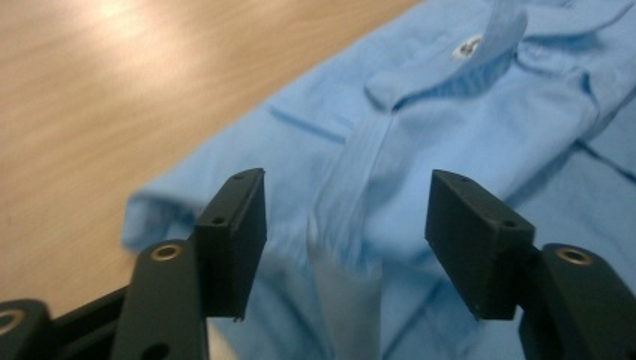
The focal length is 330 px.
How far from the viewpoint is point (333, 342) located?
4.32 inches

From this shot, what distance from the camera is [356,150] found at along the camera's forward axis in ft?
0.548

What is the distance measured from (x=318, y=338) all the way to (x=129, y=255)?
0.093 m

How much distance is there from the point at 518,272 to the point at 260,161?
124 millimetres

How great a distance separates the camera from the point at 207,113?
0.192 metres

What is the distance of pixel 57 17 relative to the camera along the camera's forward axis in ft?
0.795

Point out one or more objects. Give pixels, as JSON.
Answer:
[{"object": "small white tag", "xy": [467, 45]}]

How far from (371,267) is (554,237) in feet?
0.282

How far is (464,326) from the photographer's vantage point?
11.5 centimetres

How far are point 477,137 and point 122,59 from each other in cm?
22.9

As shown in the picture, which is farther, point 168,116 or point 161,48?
point 161,48

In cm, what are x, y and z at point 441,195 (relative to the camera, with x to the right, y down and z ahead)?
(3.6, 0.4, 9.4)

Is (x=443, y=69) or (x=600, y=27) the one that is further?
(x=600, y=27)

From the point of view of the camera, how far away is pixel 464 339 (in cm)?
11.2

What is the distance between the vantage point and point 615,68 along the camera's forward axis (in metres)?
0.199

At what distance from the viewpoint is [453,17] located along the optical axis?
231 millimetres

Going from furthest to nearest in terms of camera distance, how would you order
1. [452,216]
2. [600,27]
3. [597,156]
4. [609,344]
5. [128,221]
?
[600,27]
[597,156]
[128,221]
[452,216]
[609,344]

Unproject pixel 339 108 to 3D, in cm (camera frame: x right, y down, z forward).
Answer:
(1.2, -4.1, 18.6)
